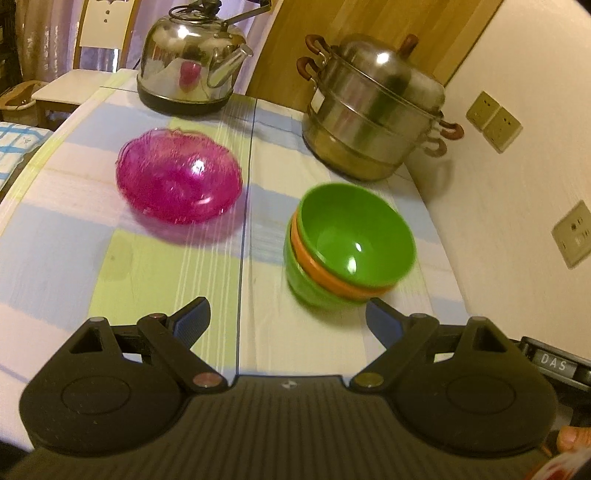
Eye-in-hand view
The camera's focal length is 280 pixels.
Operator: The spot at [362, 134] and the spot at [358, 364]: which one is nearer to the camera?
Robot: spot at [358, 364]
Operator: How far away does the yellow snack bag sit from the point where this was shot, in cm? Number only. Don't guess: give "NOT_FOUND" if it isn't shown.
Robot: NOT_FOUND
Operator: What's the distance to the spot at [346, 25] from the camera position, in cm? Number only.
Robot: 51.4
Operator: Tell me if the steel kettle is nearer to the camera than 20cm. Don't guess: give "NOT_FOUND" if it isn't shown.
Robot: no
Operator: Could you check if the tiered steel steamer pot is closer to the camera than 70cm? Don't guess: give "NOT_FOUND" if it isn't shown.
Robot: yes
